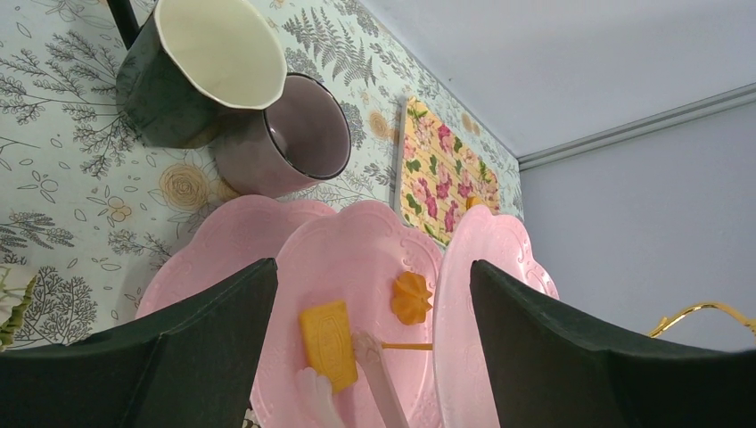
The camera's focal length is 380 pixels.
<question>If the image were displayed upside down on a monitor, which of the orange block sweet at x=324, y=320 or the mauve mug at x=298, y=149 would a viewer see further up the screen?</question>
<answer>the orange block sweet</answer>
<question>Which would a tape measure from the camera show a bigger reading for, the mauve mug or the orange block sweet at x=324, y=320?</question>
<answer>the mauve mug</answer>
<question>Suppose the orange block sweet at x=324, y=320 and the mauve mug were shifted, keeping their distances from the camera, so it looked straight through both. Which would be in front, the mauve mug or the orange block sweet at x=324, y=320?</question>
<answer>the orange block sweet</answer>
